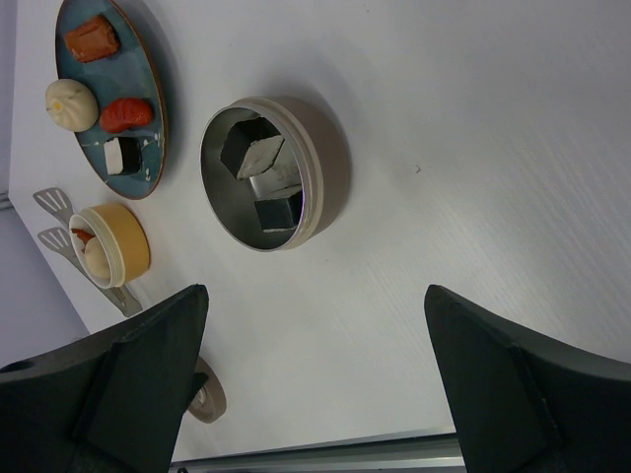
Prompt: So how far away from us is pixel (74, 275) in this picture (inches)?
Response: 30.8

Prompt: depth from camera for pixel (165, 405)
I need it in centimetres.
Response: 10.7

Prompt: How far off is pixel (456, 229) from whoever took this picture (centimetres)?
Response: 25.6

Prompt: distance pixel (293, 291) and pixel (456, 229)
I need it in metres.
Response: 0.180

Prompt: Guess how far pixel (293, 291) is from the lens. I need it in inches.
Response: 14.9

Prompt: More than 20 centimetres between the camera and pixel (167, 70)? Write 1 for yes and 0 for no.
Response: 1

